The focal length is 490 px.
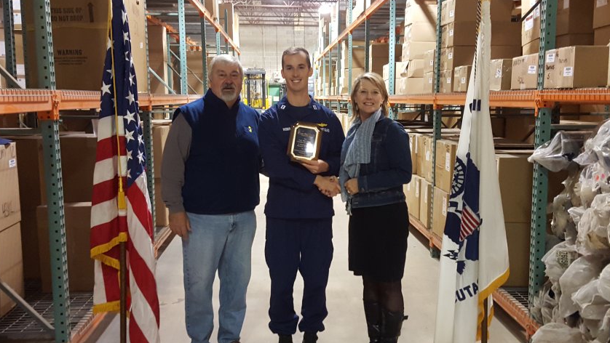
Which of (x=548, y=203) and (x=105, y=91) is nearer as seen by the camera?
(x=105, y=91)

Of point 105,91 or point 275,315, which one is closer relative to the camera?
point 105,91

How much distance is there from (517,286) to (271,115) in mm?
2282

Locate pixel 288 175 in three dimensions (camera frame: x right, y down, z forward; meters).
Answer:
(-0.09, 0.02, 2.76)

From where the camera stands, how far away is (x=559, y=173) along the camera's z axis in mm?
3442

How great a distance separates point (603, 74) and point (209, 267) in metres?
2.51

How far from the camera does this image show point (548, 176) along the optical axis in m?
3.34

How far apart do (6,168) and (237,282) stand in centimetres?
162

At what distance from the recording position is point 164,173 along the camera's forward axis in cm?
286

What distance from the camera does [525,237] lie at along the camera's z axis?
356cm

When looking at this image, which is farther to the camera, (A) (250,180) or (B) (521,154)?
(B) (521,154)

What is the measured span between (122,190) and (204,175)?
0.56 m

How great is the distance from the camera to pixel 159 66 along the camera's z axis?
21.8 ft

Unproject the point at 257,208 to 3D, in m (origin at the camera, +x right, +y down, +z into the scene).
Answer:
(-0.74, 0.58, 7.64)

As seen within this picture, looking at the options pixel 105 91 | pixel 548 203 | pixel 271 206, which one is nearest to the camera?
pixel 105 91

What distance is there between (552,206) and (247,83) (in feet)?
52.1

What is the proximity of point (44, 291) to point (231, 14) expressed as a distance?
9.80 metres

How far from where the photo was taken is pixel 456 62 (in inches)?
180

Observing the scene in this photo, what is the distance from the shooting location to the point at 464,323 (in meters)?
2.26

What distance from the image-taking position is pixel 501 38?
439 centimetres

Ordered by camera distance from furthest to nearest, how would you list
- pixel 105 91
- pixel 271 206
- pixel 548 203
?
pixel 548 203 > pixel 271 206 > pixel 105 91

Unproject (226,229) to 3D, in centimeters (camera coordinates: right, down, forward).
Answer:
(-47, 35, 296)

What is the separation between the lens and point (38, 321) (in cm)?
275
